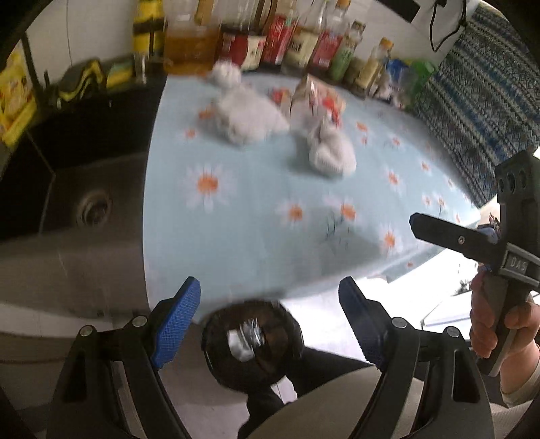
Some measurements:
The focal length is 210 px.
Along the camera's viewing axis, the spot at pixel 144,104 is 32.0cm out.
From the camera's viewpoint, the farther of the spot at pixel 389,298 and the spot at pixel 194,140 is the spot at pixel 389,298.
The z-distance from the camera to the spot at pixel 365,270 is 23.0cm.
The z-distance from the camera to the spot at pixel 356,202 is 26.8cm.
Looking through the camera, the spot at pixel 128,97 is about 28.8cm away.
